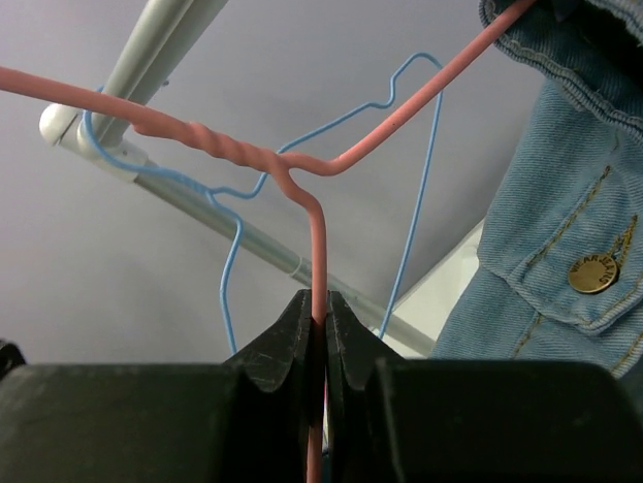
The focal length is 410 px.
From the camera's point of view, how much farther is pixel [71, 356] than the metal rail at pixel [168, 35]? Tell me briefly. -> 46.8 cm, approximately.
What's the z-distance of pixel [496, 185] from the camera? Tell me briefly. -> Looks like 68.3 cm.
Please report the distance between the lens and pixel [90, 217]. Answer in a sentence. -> Pixel [90, 217] sits about 53.1 cm away.
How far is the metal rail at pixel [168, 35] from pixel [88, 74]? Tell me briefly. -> Close to 36.0 cm.
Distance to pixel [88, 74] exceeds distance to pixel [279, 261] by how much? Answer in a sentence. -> It's 8.1 cm farther away.
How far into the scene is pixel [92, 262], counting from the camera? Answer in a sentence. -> The camera is 56.3 cm from pixel [92, 262].
